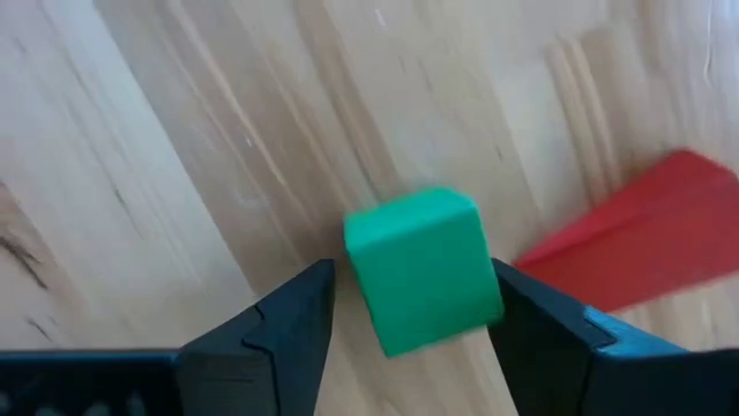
**Question:** If the green block at 417,244 should be pushed away from the red block at 652,243, do the fingers go on its right or left side in the camera image?
**Answer:** Right

**Question:** A hand sweeping in sideways from the right side of the frame would come level with which one first, the red block at 652,243 or the green block at 417,244?
**Answer:** The red block

